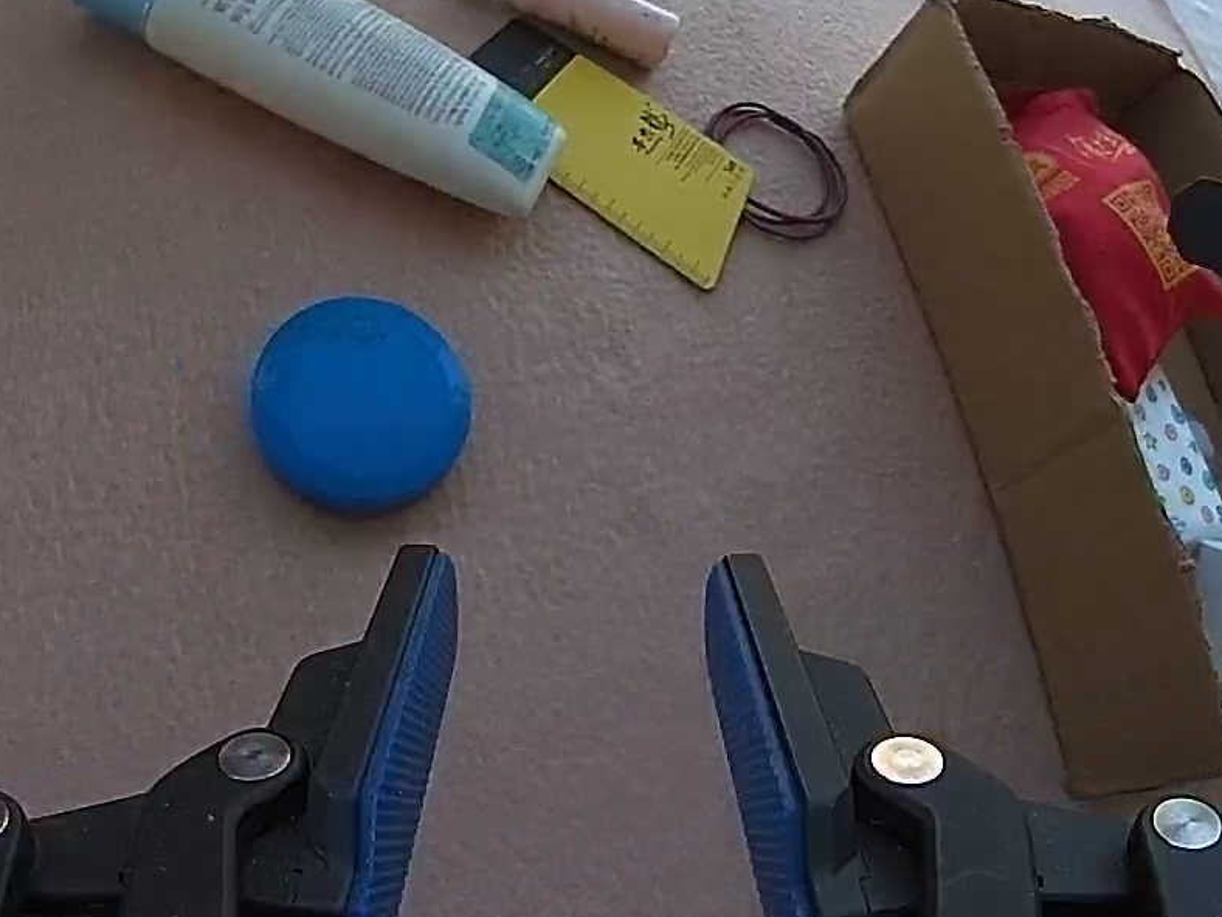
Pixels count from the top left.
Question: how wide is the round blue lid at (355,394), more than 30 mm?
Answer: Yes.

Question: Compute the depth of the cardboard box at (1104,577) in camera coordinates. Reply in plain English.
Answer: The distance from the camera to the cardboard box at (1104,577) is 225 mm.

Question: How far away does the bottle at (217,3) sit from the point where this was shot? Reply in plain English.
Answer: From the viewpoint of this photo, the bottle at (217,3) is 224 mm away.

